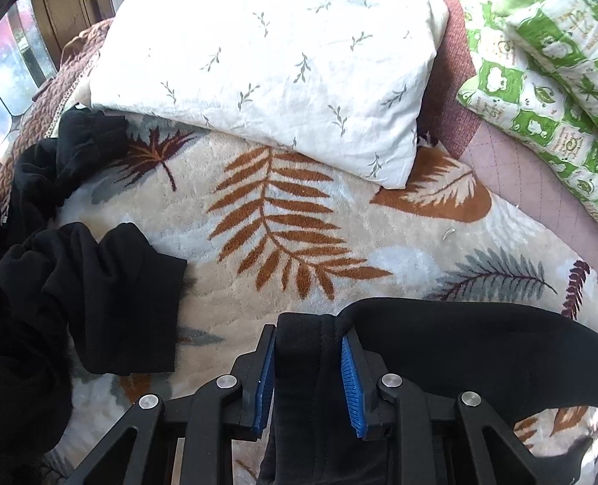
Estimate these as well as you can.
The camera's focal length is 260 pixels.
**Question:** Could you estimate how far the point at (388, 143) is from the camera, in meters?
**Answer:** 0.207 m

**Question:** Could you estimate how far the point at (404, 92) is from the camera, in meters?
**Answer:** 0.182 m

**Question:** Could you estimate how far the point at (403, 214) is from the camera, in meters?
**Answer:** 0.241 m

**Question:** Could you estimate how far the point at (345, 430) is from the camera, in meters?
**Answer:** 0.106 m

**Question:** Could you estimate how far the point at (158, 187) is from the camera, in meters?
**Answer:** 0.226 m

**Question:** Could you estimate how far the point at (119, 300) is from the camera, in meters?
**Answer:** 0.151 m

